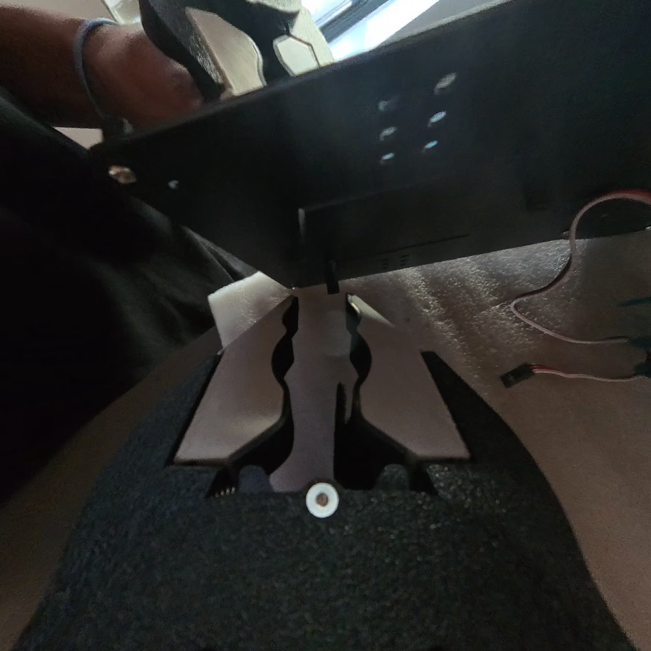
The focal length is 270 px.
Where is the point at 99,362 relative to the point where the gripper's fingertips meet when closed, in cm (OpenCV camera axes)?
(-15.0, 4.0, 3.0)

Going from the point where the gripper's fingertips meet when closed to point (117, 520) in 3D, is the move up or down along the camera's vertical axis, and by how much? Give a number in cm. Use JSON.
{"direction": "down", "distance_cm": 5.2}

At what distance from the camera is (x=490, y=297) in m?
0.159

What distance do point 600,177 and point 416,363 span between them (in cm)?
8.4

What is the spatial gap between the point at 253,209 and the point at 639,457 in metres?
0.197

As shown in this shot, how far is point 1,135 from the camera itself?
0.485 ft

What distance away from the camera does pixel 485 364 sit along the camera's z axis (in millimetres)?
149

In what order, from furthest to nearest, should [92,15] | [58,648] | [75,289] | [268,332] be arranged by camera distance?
[92,15] → [75,289] → [268,332] → [58,648]

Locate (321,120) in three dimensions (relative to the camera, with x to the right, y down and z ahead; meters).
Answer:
(-0.001, -0.041, 0.055)

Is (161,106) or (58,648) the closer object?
(58,648)

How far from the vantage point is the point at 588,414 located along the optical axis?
0.135m

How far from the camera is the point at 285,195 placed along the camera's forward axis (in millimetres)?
76

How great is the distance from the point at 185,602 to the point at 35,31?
30.7cm

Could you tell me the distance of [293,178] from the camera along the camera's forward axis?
70 millimetres

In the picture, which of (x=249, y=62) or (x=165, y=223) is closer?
(x=249, y=62)

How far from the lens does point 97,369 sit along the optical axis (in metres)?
0.182

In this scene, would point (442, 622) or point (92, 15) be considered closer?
point (442, 622)

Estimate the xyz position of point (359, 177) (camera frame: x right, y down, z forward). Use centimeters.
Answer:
(0.9, -4.0, 7.3)

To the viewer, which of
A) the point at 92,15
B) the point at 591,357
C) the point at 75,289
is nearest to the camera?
the point at 591,357

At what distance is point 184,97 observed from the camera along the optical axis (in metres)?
0.142

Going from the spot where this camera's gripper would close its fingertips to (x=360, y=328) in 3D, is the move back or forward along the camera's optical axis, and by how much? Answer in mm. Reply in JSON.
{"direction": "back", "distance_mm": 46}

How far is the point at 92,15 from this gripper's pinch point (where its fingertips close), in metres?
1.356

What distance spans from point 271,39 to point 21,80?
183mm

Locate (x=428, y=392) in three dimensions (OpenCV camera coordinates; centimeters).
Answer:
(3.0, 1.9, 7.9)

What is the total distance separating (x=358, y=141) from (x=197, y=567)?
0.283ft

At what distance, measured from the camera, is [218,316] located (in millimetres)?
188

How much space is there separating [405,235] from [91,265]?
0.658ft
